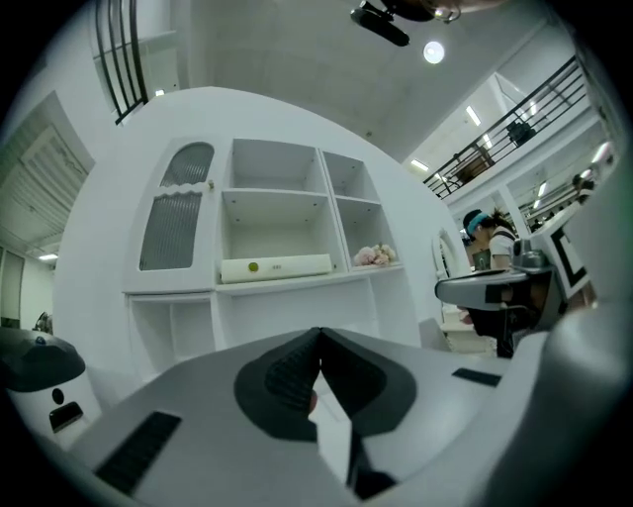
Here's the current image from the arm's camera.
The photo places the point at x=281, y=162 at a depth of 70 cm.
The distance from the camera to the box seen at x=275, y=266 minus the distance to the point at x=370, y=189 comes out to -32 cm.
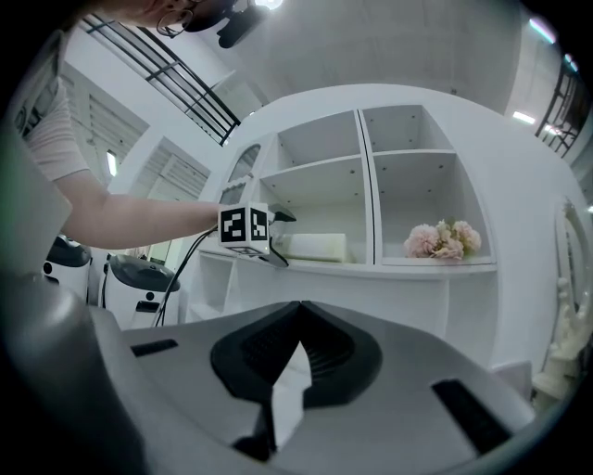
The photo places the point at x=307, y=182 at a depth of 51 cm.
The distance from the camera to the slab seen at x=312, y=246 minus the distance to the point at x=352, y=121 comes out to -17 cm.
